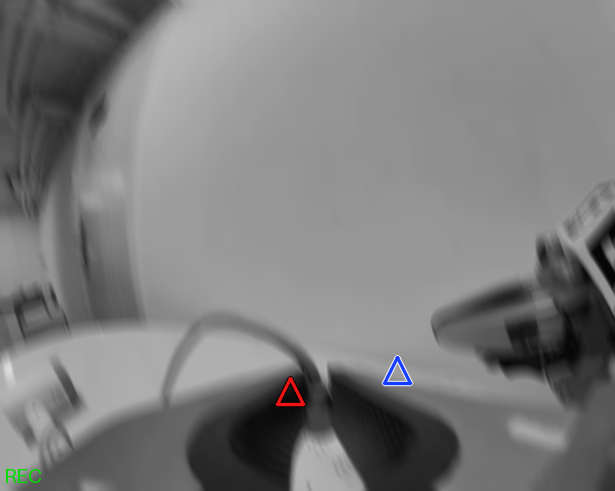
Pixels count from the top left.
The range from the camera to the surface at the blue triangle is 295 mm.
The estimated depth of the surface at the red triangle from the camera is 79 mm.
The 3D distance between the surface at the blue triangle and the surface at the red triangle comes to 308 mm.
